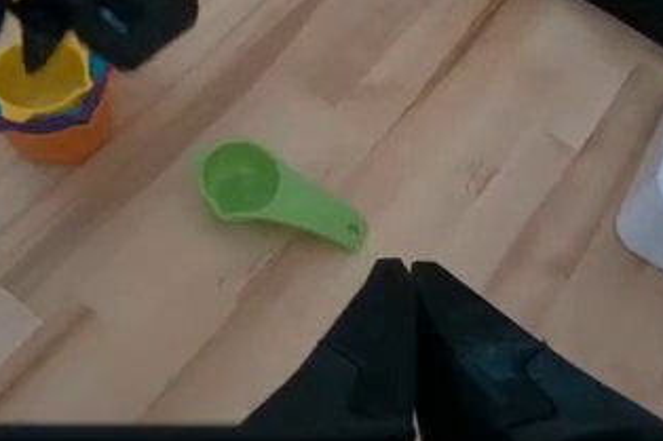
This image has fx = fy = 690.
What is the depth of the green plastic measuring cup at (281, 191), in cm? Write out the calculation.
Real span ~ 11.4 cm
Opposite edges: (201, 173), (353, 207)
Span in the image = sqrt((353 - 201)**2 + (207 - 173)**2) = 156 px
Depth = focal length * real span / span in the image = 690 * 11.4 / 156 = 50.4 cm
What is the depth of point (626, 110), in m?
0.616
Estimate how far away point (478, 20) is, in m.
0.641
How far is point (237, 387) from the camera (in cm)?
45.8
